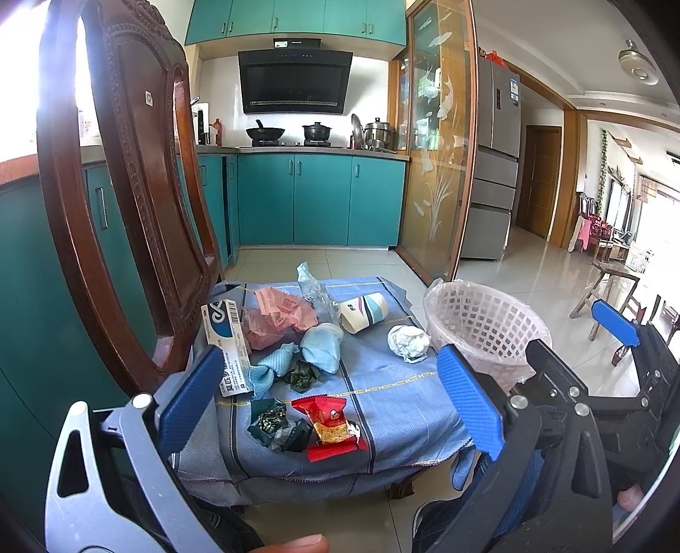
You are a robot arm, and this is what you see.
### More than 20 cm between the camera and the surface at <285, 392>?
yes

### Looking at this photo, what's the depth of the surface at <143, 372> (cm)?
19.5 cm

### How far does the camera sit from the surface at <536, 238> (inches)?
129.2 in

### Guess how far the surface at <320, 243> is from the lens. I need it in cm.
204.3 cm

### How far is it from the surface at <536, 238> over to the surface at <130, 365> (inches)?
189.1 in

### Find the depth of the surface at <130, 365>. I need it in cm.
18.0 cm

